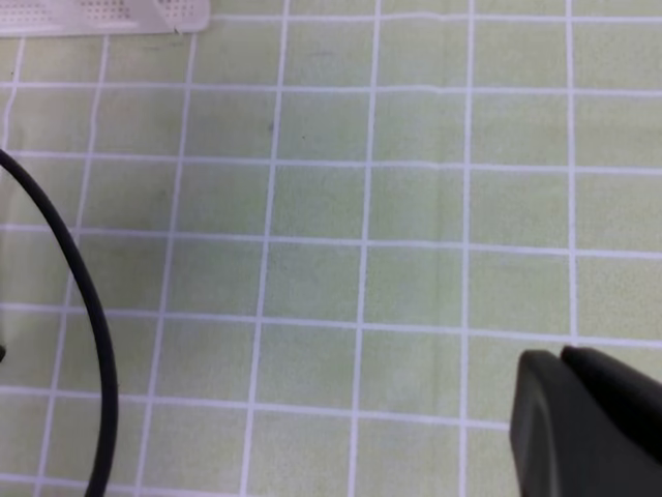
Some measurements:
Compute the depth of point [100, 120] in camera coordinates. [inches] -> 12.7 inches.
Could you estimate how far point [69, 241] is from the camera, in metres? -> 0.310 metres.
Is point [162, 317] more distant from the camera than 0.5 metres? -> No.
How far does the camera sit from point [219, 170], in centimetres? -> 31.1 centimetres.
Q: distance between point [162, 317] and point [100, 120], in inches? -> 4.2 inches.
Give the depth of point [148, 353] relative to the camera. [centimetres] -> 29.5 centimetres.
